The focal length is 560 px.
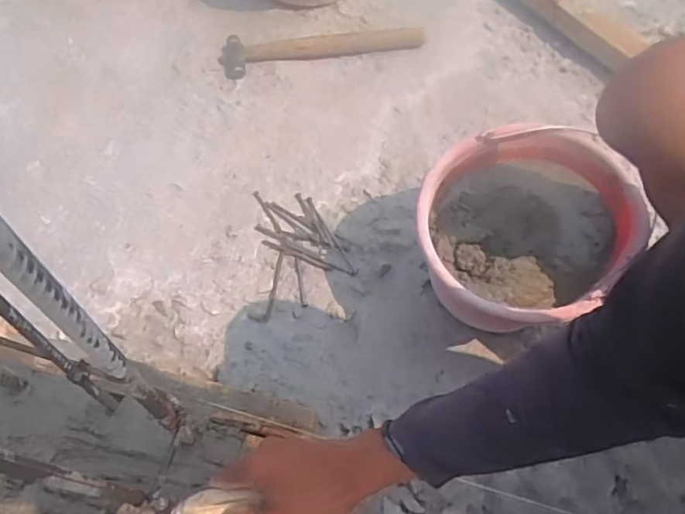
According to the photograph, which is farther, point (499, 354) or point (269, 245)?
point (269, 245)

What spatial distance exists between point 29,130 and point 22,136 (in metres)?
0.01

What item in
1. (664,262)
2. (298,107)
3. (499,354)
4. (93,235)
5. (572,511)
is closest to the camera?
(664,262)

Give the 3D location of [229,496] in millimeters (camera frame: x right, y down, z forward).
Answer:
(-93, 198, 465)

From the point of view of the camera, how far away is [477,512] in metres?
0.59

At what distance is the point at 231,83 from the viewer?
92.1 cm

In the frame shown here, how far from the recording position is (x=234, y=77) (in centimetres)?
92.5

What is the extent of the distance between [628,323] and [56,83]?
2.984 feet

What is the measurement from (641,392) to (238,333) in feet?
1.53

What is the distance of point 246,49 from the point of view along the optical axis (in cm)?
93.3

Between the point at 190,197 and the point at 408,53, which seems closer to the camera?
the point at 190,197

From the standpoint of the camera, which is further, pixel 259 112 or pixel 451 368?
pixel 259 112

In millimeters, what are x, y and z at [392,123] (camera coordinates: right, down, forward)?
(78, -207, 872)

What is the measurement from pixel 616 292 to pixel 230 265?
503mm

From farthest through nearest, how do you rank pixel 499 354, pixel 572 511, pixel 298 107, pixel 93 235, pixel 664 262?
pixel 298 107, pixel 93 235, pixel 499 354, pixel 572 511, pixel 664 262

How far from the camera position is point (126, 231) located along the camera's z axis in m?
0.76

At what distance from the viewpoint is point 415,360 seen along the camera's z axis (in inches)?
26.54

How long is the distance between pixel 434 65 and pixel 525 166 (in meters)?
0.34

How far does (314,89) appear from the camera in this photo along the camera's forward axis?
91.0 cm

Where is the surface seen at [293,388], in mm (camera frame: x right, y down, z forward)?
(-57, 154, 654)

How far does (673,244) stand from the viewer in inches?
13.04

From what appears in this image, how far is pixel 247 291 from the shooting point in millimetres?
723

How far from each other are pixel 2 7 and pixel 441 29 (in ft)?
2.61
